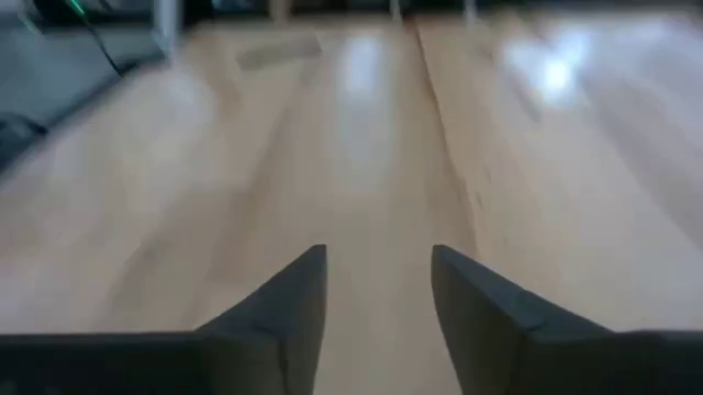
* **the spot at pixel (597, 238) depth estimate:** 18.9 centimeters
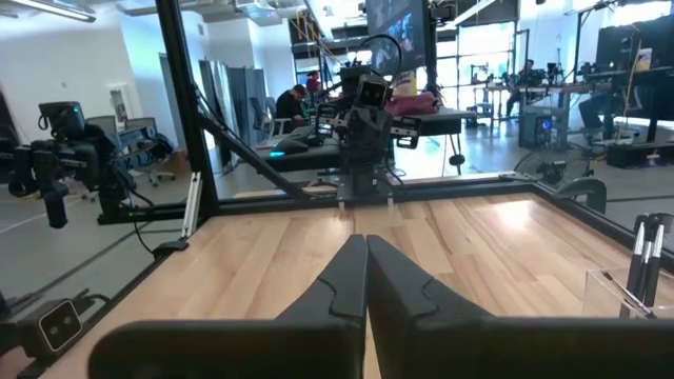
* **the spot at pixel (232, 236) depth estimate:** 66.4 centimeters
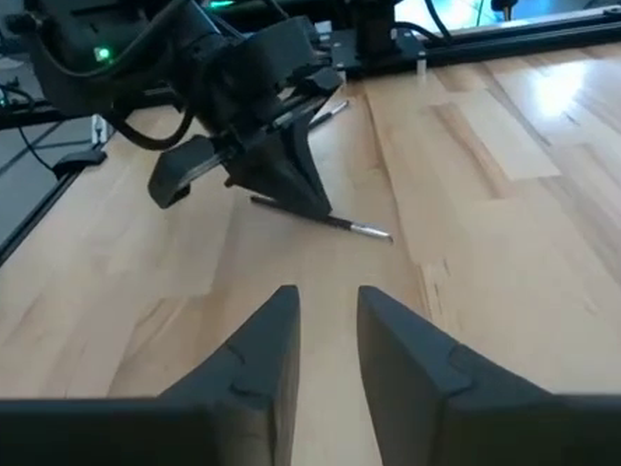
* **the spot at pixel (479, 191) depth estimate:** 36.9 centimeters
